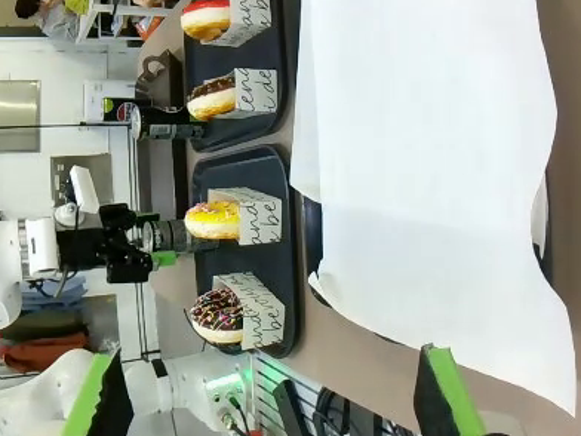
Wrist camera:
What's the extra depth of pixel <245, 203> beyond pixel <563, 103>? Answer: 321 mm, approximately.
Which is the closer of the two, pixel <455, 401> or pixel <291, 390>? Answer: Pixel <455, 401>, by the look of it.
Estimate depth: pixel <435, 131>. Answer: 403 mm, roughly.
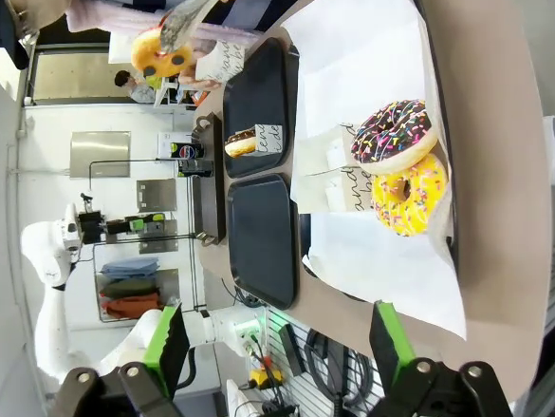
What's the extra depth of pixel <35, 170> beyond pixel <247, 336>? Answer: 2343 mm, approximately.
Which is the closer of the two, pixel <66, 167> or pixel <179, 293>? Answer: Pixel <66, 167>, by the look of it.
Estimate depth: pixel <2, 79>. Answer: 2817 mm, roughly.
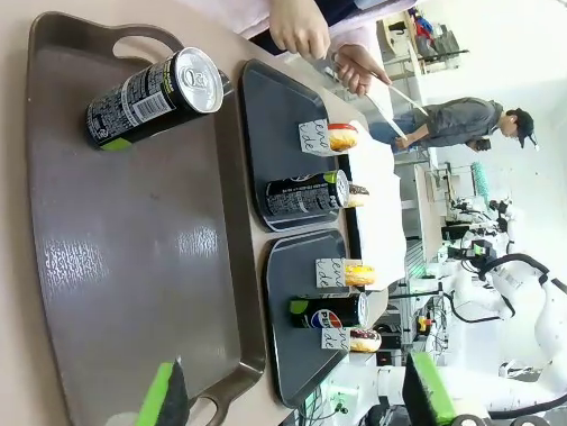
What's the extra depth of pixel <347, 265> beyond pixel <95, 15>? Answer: 378 mm, approximately.
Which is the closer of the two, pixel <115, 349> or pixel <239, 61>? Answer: Pixel <115, 349>, by the look of it.
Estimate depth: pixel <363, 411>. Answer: 1113 mm, roughly.
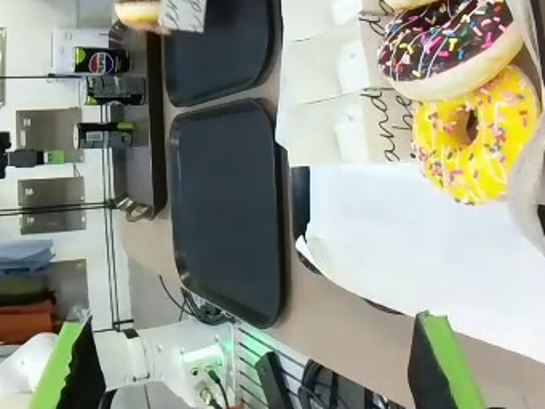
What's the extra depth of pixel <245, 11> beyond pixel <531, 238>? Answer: 363 mm, approximately.
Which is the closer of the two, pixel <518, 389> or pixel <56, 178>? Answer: Pixel <518, 389>, by the look of it.
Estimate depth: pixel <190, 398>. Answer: 1166 mm, roughly.
